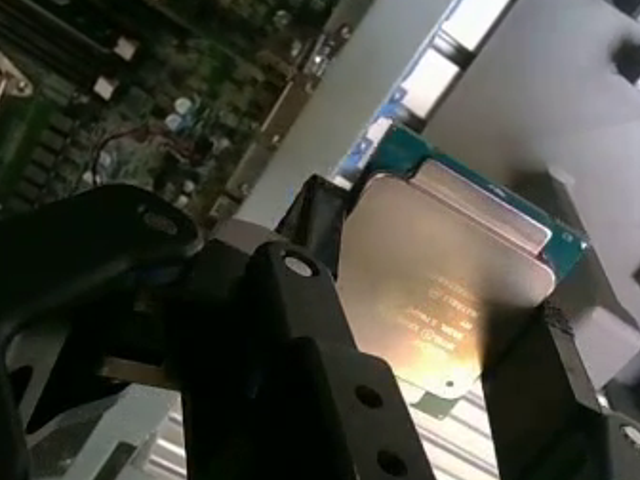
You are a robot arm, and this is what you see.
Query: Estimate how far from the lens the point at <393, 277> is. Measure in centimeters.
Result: 14.2
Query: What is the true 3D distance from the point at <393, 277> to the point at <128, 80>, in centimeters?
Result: 24.5
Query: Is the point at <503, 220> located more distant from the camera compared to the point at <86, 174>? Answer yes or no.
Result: no
